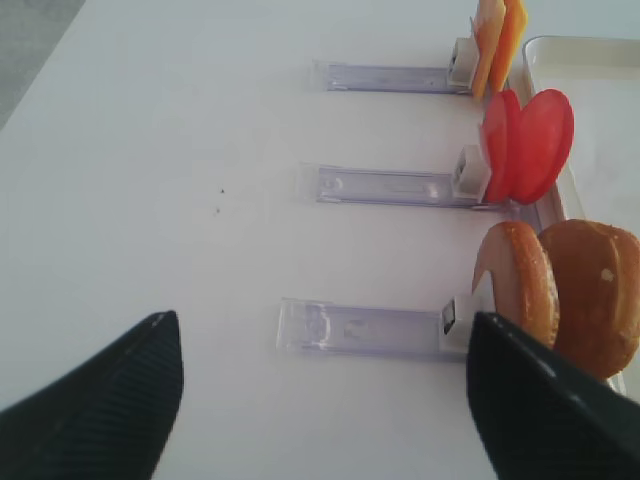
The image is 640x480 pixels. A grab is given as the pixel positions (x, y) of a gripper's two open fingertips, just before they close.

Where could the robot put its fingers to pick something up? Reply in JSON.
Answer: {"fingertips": [[469, 126], [578, 161]]}

